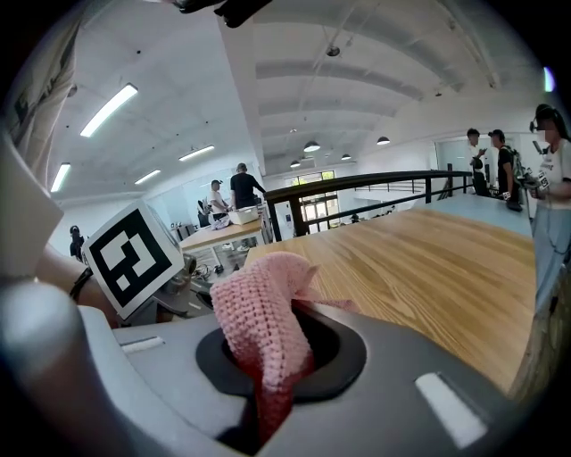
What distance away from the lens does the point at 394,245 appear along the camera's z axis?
41.3 centimetres

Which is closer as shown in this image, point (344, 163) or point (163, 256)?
point (163, 256)

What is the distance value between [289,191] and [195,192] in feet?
18.07

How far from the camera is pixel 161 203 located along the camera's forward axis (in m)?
4.50

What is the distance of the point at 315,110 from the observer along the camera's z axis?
351.2 centimetres

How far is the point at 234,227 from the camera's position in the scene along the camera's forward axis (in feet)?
4.58

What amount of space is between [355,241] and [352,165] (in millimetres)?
8105

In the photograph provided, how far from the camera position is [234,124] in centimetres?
360.6

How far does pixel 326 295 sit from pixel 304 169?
712.0 cm

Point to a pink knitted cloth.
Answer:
(264, 327)

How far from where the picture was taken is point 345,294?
0.28 meters

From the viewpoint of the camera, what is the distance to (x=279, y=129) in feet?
14.25

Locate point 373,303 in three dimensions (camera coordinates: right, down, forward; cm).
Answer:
(18.6, 14.9, 23.5)

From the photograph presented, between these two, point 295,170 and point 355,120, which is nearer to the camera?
point 355,120

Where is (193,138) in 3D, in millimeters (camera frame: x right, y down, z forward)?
(-3151, -3210, 3543)

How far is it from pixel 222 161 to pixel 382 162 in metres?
6.85

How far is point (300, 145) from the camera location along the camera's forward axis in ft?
18.92

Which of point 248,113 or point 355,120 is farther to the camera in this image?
point 355,120
